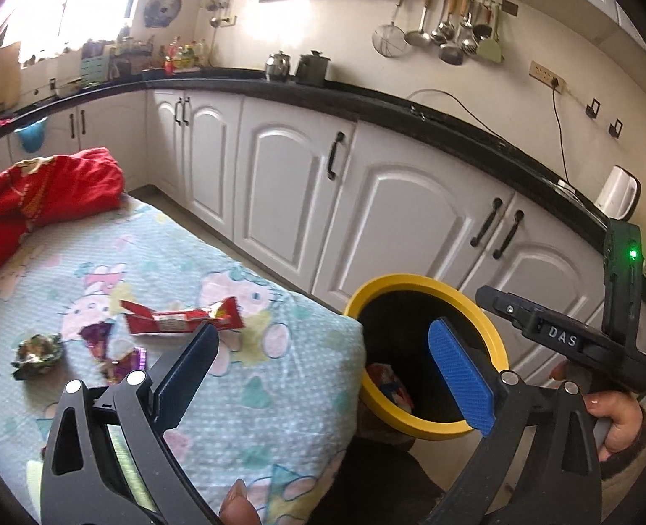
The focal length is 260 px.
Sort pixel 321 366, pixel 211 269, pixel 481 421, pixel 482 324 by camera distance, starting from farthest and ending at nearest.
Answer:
pixel 482 324
pixel 211 269
pixel 321 366
pixel 481 421

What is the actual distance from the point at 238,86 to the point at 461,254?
791 mm

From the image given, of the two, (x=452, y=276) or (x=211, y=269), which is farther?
(x=452, y=276)

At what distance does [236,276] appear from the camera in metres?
0.271

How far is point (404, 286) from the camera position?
417mm

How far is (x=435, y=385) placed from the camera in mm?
447

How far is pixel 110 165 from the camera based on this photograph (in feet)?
1.008

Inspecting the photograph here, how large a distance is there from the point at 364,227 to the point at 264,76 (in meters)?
0.871

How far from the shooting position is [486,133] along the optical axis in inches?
30.78

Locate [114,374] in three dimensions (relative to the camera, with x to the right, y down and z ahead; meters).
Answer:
(-0.165, 0.091, 0.141)

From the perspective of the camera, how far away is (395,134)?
513 millimetres

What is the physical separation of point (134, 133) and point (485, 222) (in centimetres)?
161.1

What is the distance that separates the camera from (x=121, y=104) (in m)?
0.835

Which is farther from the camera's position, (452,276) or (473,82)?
(473,82)

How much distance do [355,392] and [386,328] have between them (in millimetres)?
266

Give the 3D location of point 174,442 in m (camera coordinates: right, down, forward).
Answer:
(-0.108, 0.133, 0.132)

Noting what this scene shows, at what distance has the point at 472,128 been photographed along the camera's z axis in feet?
2.639

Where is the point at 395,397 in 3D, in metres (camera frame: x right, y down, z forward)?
(0.145, 0.271, 0.454)

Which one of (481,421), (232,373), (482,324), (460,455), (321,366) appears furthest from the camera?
(460,455)

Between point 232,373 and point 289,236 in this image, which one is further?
point 289,236

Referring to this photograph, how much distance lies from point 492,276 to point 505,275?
33 mm

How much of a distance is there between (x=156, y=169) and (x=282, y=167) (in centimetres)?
95.4

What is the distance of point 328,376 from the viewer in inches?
8.30
